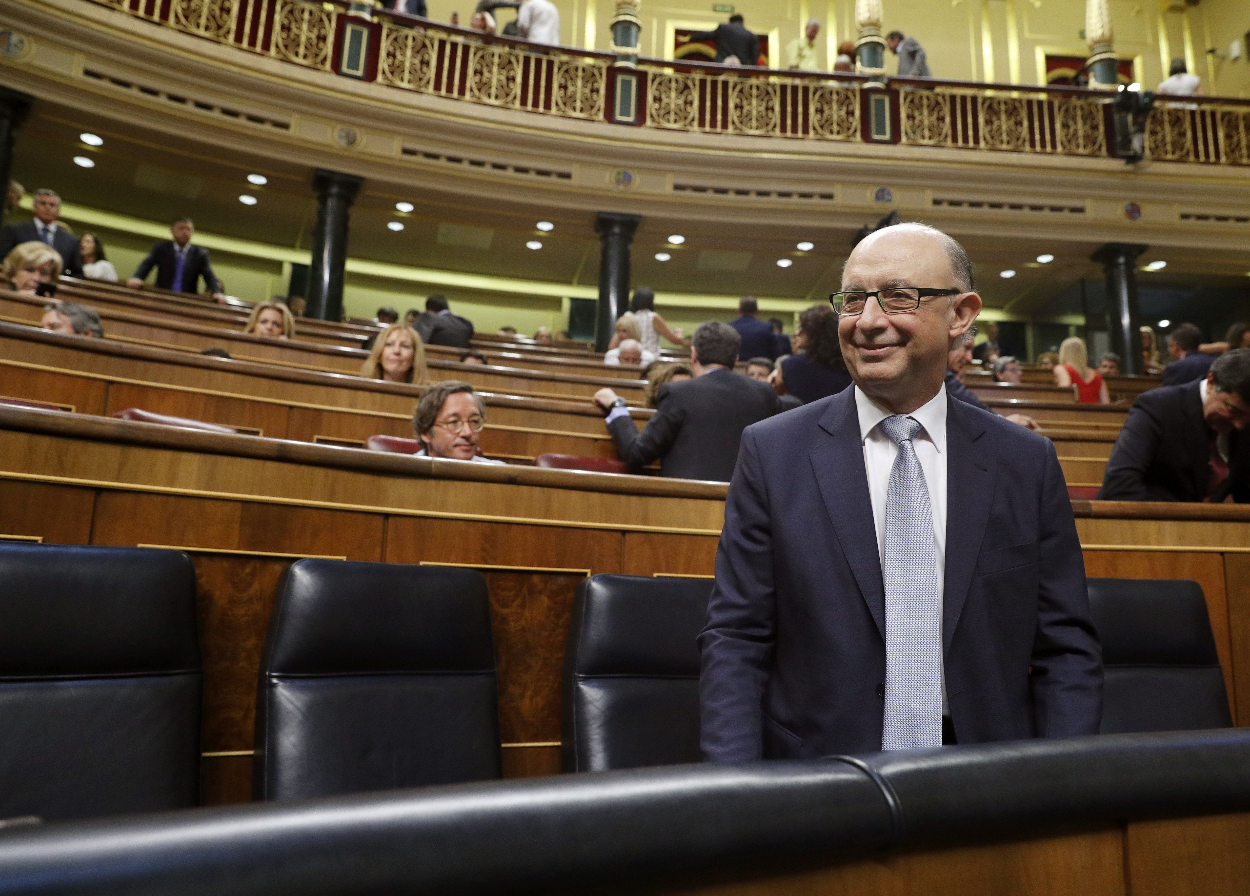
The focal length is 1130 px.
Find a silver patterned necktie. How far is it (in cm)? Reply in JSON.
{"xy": [909, 600], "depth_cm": 143.9}
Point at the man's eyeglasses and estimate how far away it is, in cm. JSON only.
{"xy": [885, 299], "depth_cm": 150.7}
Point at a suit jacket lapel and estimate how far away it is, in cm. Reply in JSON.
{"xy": [964, 507], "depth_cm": 149.7}
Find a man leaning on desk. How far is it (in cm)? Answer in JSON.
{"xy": [898, 550], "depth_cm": 146.2}
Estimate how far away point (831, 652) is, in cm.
145.0
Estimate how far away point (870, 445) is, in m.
1.566
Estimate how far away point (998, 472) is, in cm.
153.8
